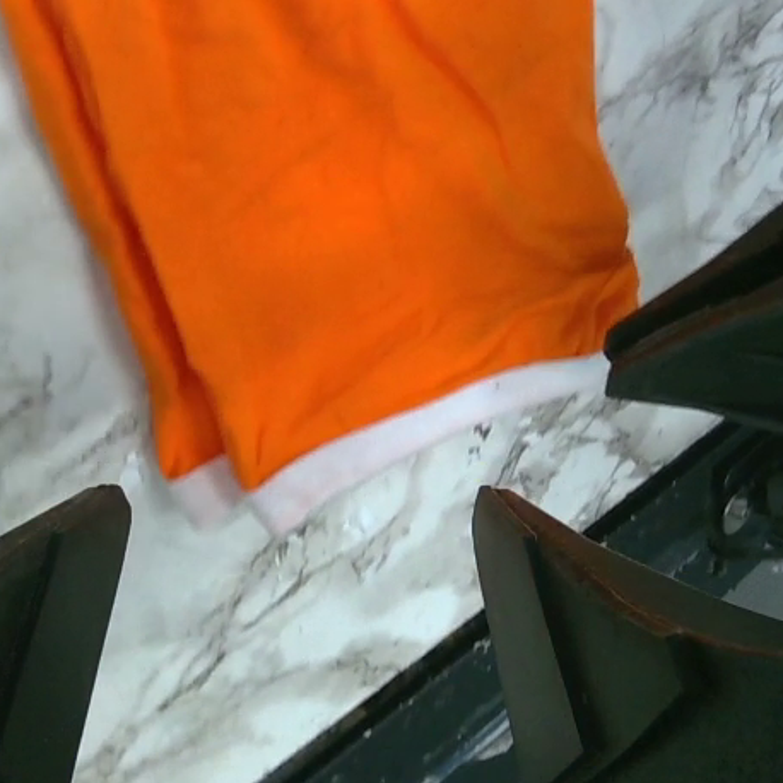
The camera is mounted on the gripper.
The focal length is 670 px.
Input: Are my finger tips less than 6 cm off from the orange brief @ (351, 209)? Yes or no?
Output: No.
